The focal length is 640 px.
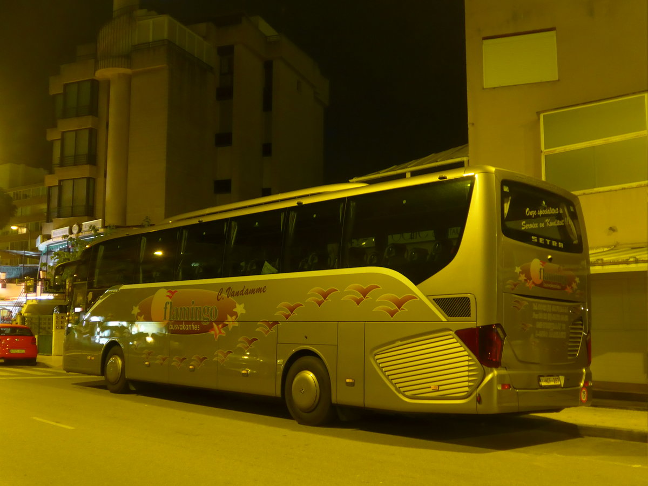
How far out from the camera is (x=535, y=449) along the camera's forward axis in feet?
28.8

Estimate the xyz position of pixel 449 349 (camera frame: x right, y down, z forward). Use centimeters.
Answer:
(168, 142, 859)

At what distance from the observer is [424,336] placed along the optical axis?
8875 mm

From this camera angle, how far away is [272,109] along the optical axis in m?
47.4

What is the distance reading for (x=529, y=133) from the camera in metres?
15.0

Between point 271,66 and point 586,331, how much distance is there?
4170cm

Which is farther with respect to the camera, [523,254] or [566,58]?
[566,58]

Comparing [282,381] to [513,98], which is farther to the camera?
[513,98]

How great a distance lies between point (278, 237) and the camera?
37.3 feet

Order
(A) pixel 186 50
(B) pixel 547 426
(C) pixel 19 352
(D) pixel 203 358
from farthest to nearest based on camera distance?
(A) pixel 186 50 > (C) pixel 19 352 > (D) pixel 203 358 > (B) pixel 547 426

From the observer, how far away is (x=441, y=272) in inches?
344

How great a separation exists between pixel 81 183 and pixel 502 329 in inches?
1693

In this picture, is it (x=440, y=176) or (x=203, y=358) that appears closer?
(x=440, y=176)

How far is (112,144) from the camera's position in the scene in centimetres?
4344

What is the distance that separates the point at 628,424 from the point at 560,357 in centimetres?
194

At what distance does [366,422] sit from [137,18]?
132 feet

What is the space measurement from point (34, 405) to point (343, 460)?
23.8 feet

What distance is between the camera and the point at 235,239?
12.3 m

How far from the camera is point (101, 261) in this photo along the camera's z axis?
16.2 m

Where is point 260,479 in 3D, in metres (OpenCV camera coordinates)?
(-0.65, 2.43, 6.61)

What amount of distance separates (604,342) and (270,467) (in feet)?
31.8

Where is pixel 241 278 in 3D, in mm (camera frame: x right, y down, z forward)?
(-1535, 669, 11992)

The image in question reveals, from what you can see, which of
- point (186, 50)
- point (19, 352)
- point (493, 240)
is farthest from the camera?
point (186, 50)
